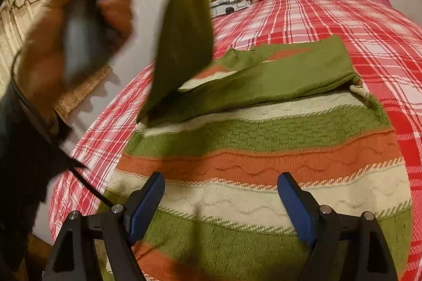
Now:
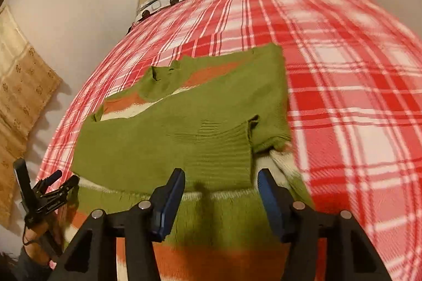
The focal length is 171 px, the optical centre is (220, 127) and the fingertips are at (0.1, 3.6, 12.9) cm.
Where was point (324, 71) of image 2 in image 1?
[373, 56]
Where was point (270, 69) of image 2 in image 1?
[337, 49]
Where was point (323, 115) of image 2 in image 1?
[376, 76]
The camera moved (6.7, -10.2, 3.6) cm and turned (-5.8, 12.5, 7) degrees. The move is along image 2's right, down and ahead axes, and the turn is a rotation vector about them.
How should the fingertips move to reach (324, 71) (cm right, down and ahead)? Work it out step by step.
Match in image 1: (373, 56)
Lens distortion: too large to triangulate
Depth by eye ≈ 19.2 cm
Right of the camera ≈ 14.3 cm
Down from the camera ≈ -7.8 cm
Offset = (right, down, depth) − fingertips = (14.3, -7.8, 19.2) − (0.1, 3.6, 12.9) = (14.2, -11.4, 6.3) cm
Would closing now pinch that exact spot? no
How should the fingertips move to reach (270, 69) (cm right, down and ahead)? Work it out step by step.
Match in image 1: (337, 49)
Lens distortion: too large to triangulate
Depth by eye ≈ 18.8 cm
Right of the camera ≈ 6.0 cm
Down from the camera ≈ -6.9 cm
Offset = (right, down, depth) − fingertips = (6.0, -6.9, 18.8) − (0.1, 3.6, 12.9) = (5.9, -10.5, 5.9) cm
Would closing now pinch that exact spot? no
